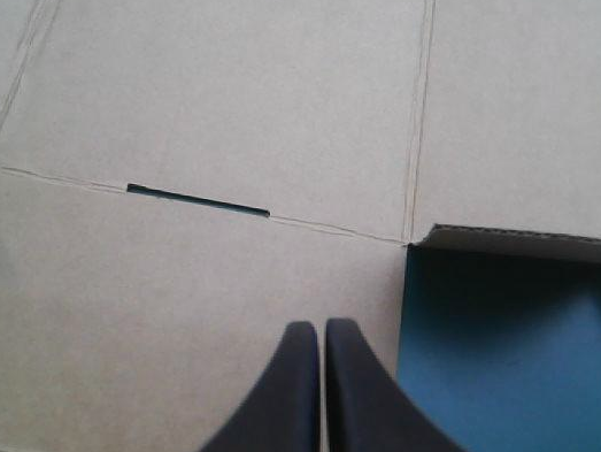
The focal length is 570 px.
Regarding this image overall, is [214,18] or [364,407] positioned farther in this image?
[214,18]

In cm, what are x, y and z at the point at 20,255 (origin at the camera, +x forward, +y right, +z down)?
(26.1, -12.5, 1.3)

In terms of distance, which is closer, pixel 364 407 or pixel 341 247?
pixel 364 407

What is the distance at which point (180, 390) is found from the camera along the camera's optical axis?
9.96 inches

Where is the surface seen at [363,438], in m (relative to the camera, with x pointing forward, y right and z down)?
(0.075, 0.008, 0.028)

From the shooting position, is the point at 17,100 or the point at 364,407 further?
the point at 17,100

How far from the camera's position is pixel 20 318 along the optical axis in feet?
0.83

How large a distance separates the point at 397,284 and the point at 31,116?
195 millimetres

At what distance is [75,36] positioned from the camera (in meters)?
0.30

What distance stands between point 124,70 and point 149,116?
29 mm

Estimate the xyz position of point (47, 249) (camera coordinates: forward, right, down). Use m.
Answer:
(0.263, -0.114, 0.010)

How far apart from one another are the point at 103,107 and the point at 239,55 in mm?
75

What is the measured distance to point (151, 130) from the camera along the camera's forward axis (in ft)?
0.94

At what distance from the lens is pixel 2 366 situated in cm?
24.8

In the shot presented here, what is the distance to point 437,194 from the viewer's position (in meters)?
0.30

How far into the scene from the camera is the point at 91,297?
260 mm

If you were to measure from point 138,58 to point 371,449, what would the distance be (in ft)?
0.89

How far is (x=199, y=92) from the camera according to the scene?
296 millimetres

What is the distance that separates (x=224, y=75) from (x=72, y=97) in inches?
2.99

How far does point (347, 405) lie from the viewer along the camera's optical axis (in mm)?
85

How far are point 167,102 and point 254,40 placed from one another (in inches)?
2.36
